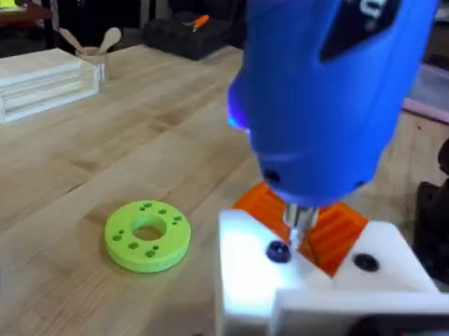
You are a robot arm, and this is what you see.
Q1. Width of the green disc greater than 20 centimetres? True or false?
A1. False.

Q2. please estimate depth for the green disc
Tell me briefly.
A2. Depth: 33.4 centimetres.

